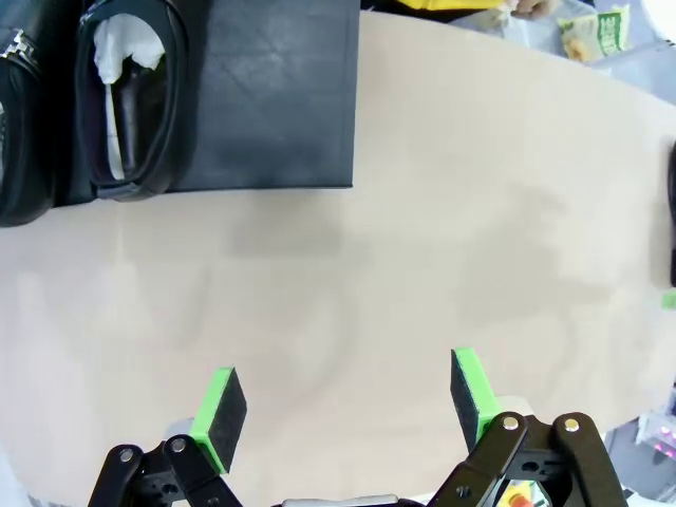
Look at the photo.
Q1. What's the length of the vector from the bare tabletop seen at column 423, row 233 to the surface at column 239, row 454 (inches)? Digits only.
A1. 12.7

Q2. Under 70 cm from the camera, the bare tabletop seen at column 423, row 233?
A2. Yes.

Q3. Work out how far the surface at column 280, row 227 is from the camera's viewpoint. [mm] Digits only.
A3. 368

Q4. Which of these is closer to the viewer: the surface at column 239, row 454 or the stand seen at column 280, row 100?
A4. stand seen at column 280, row 100

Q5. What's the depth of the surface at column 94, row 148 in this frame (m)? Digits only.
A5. 0.205

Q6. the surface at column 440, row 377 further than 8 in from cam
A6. Yes.

